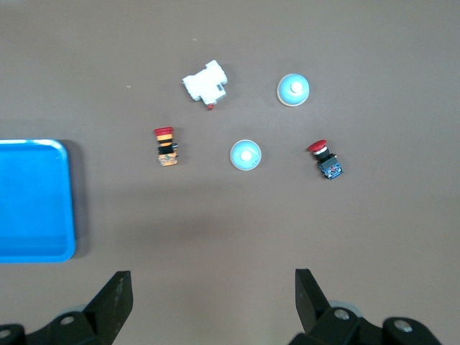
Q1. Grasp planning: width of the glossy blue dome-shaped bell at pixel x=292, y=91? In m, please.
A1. 0.063m

